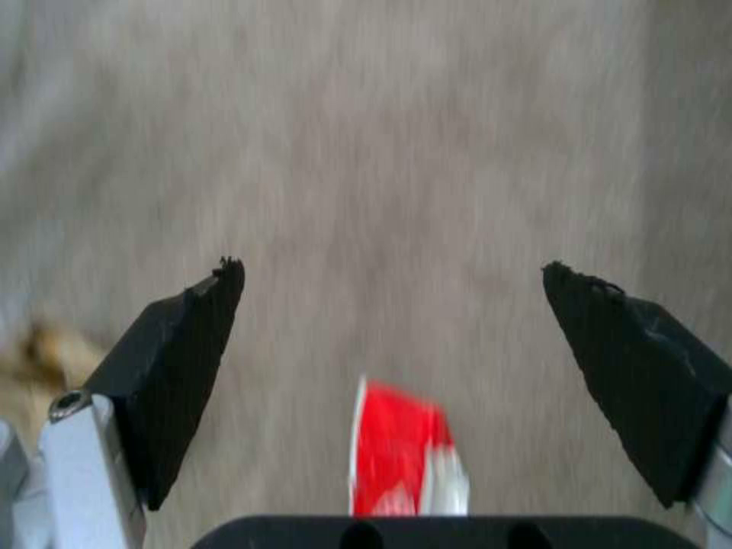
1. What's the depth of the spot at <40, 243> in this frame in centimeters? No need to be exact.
around 45 cm
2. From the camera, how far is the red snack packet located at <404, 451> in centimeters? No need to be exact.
around 28 cm
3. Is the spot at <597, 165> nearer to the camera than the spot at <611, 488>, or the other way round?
the spot at <611, 488>
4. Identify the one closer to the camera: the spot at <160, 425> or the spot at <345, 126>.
the spot at <160, 425>
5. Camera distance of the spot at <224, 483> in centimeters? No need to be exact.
around 32 cm
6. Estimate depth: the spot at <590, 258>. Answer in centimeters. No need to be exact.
around 34 cm
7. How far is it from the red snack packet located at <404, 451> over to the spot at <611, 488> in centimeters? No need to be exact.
around 16 cm
